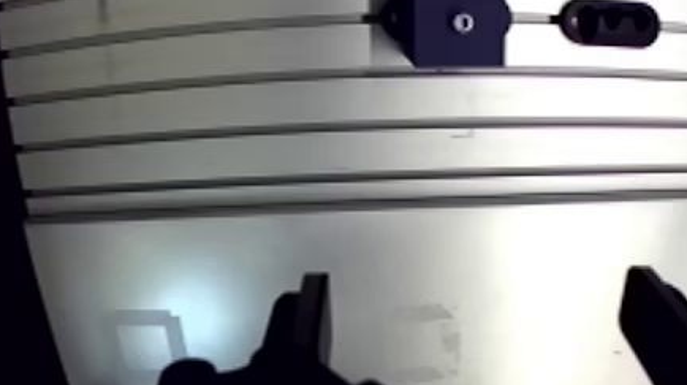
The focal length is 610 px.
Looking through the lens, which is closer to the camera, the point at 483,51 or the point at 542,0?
the point at 483,51

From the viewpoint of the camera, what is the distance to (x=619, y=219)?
0.585m

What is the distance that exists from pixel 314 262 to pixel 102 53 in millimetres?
294

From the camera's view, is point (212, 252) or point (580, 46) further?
point (212, 252)

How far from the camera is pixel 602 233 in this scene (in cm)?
59.1

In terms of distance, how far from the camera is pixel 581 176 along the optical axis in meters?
0.583

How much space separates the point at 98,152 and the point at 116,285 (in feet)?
0.468

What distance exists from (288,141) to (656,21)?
1.229 feet

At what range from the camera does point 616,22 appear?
0.497 m

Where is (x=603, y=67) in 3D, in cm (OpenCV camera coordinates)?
(25.2, -12.4, 54.5)

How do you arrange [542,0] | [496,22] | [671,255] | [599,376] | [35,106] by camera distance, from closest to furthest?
[496,22], [542,0], [35,106], [671,255], [599,376]

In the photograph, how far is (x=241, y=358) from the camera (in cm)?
63.9

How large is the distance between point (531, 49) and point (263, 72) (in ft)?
0.820

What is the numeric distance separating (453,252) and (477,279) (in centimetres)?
4.1

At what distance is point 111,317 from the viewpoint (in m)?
0.623

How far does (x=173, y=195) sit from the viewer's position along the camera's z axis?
591 millimetres

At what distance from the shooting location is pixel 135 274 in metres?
0.605

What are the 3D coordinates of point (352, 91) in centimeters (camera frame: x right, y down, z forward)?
(0.8, -9.3, 55.6)

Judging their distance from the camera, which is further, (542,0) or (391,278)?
(391,278)

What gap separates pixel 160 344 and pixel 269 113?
0.928ft

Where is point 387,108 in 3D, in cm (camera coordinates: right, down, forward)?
(4.0, -7.8, 56.1)

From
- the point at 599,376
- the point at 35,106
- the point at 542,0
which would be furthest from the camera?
the point at 599,376

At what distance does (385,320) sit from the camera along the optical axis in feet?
2.043
